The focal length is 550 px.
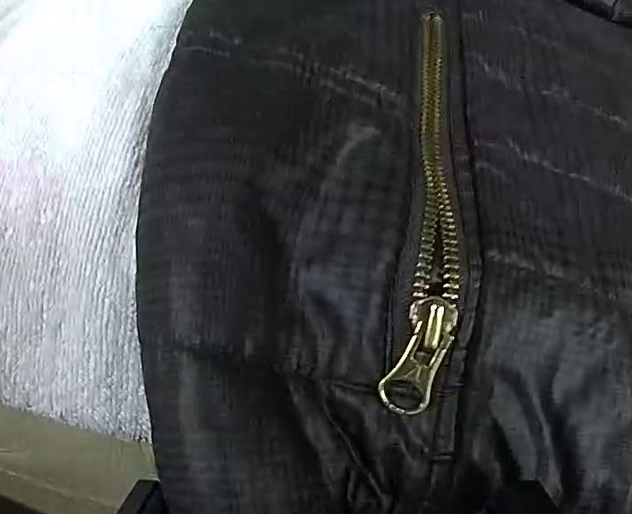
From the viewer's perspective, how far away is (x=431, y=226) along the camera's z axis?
126mm

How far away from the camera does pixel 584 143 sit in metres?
0.168

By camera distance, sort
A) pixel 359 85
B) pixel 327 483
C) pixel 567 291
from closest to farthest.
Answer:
pixel 327 483, pixel 567 291, pixel 359 85

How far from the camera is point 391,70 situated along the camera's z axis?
15.7cm

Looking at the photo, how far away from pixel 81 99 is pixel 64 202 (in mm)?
35

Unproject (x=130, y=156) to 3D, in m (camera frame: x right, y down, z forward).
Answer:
(-0.052, -0.029, 0.146)

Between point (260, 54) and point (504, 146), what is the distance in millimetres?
74

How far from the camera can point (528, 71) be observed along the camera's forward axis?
18.4 cm

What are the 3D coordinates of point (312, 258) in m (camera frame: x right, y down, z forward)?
(-0.001, 0.000, 0.115)

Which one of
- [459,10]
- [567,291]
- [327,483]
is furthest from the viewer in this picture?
[459,10]

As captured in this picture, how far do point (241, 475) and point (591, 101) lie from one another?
0.181m

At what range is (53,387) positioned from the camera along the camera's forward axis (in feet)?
0.429

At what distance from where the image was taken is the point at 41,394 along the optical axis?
13.0 cm

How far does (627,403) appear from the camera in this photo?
118mm

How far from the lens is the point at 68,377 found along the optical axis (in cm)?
13.2

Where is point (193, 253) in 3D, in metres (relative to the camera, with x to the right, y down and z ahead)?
(-0.025, -0.001, 0.111)

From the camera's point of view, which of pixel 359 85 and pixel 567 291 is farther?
pixel 359 85

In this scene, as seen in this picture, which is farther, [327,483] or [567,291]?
[567,291]

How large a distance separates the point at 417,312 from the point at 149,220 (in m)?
0.061

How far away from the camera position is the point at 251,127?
12.9 centimetres

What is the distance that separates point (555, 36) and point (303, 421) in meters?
0.199

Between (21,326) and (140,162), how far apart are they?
0.181 ft

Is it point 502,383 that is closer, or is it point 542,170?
point 502,383
